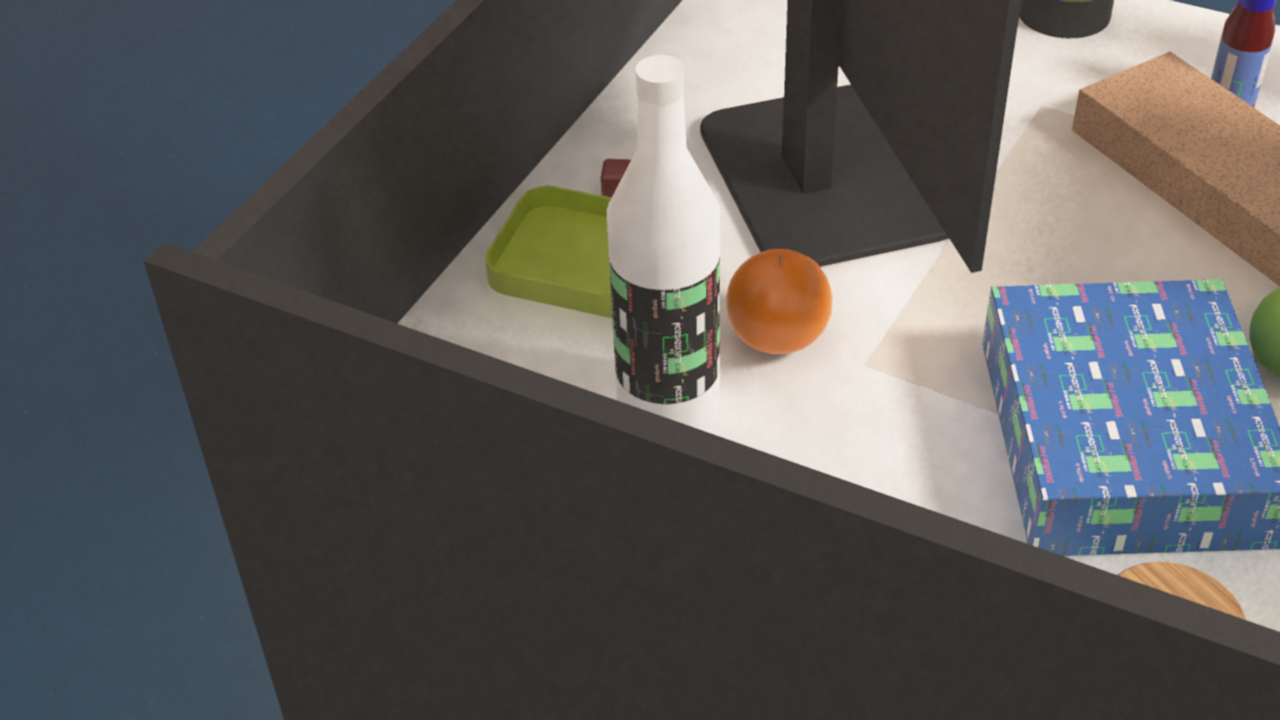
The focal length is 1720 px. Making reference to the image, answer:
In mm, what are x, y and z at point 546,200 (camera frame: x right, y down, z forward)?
(-79, -134, 1443)

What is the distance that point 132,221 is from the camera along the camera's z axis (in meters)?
2.79

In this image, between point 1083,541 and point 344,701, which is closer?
point 1083,541

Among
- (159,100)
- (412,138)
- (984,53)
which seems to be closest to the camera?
(984,53)

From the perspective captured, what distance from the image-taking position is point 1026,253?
4.560 feet

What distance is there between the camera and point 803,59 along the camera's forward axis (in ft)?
4.45

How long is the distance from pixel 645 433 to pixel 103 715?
1.39 metres

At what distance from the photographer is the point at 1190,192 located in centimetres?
140.0

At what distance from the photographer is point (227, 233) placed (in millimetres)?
1128

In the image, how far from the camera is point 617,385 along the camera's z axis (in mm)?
1251

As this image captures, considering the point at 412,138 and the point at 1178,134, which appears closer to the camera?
the point at 412,138

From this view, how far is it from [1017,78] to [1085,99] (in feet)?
0.34

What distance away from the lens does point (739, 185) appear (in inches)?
56.98

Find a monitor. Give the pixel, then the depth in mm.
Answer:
(917, 105), 1211 mm

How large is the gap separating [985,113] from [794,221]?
1.084 feet

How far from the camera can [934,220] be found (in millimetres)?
1407

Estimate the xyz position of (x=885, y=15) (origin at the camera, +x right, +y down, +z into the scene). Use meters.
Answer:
(0.177, -0.248, 1.235)

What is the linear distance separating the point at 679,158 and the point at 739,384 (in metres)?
0.24

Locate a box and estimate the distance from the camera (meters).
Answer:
[1133,418], 1.173 meters
